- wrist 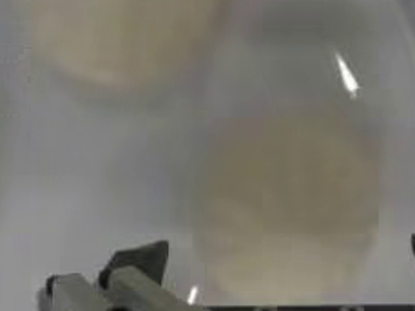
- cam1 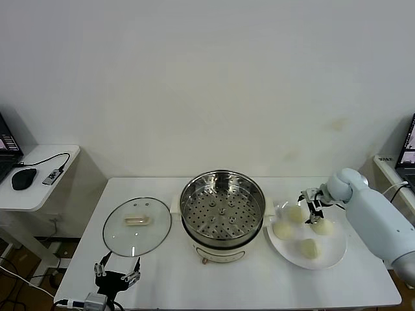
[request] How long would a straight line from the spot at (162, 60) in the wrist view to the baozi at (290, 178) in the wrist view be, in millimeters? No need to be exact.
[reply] The 3D distance between the spot at (162, 60) in the wrist view and the baozi at (290, 178) in the wrist view comes to 75 millimeters.
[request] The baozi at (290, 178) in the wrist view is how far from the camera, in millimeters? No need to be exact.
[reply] The distance from the camera to the baozi at (290, 178) in the wrist view comes out to 261 millimeters.
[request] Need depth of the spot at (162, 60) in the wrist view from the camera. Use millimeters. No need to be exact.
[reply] The estimated depth of the spot at (162, 60) in the wrist view from the camera is 245 millimeters.
